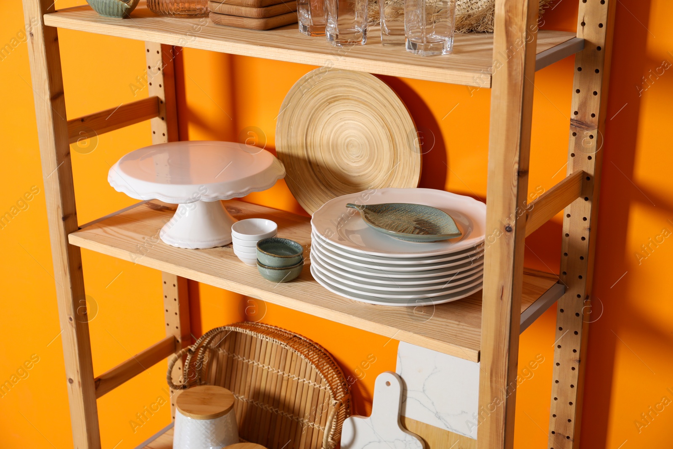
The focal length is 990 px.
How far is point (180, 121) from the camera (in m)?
1.898
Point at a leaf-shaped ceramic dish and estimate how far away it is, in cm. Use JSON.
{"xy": [409, 221], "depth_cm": 146.0}
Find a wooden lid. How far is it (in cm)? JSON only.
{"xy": [205, 402], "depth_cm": 182.8}
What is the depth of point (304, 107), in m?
1.683
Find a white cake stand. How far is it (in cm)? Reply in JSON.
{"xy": [197, 184], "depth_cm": 154.8}
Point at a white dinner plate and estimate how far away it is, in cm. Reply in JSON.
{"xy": [386, 245], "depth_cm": 142.9}
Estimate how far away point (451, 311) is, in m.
1.402
